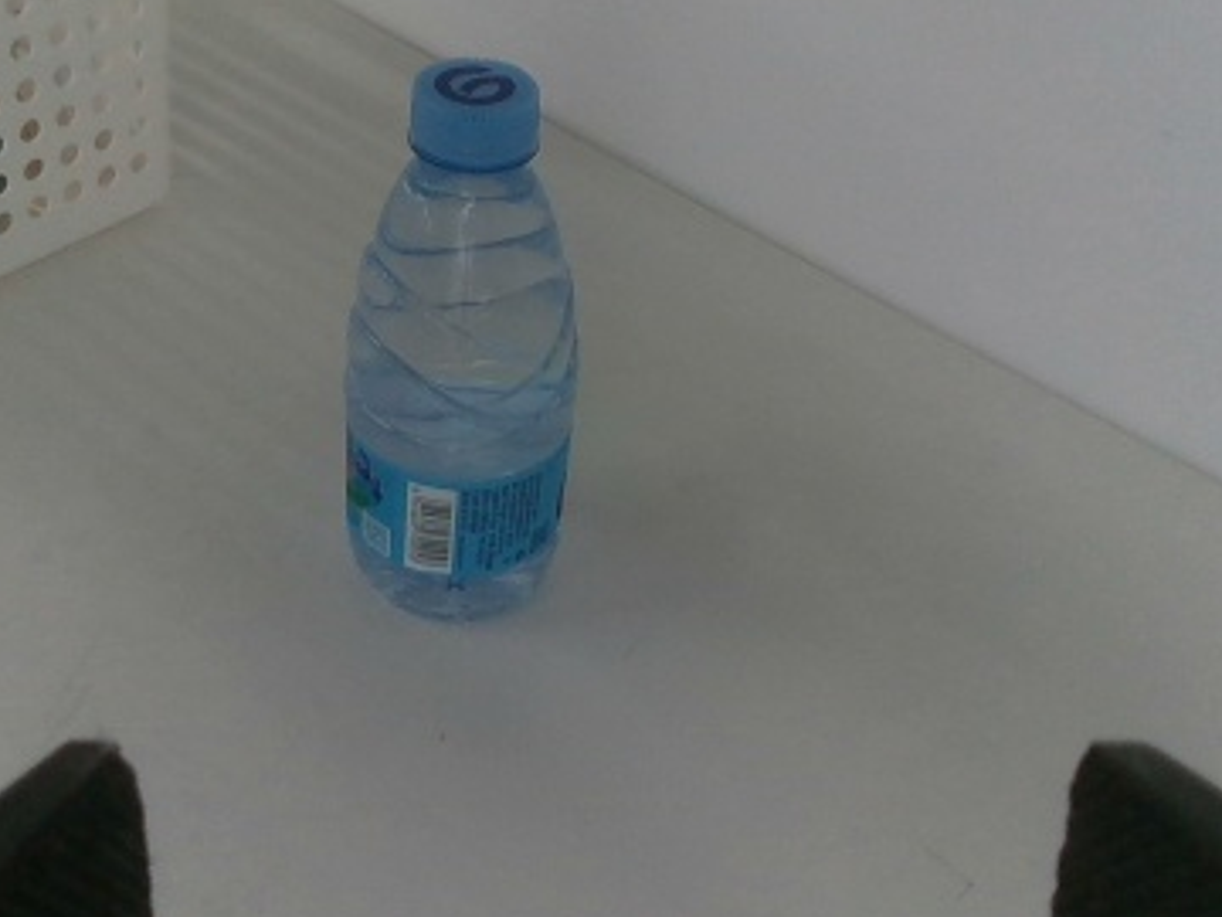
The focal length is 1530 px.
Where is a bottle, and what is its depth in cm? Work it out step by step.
Location: (456, 388)
Edge pixels: (347, 339), (575, 339)
Size in pixels = 575 - 347 = 228 px
Physical size ~ 6.1 cm
Distance from the camera = focal length * physical size / size in pixels = 1530 * 6.1 / 228 = 40.9 cm
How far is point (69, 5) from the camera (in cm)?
51.5
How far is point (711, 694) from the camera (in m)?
0.450
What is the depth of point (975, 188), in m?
0.559
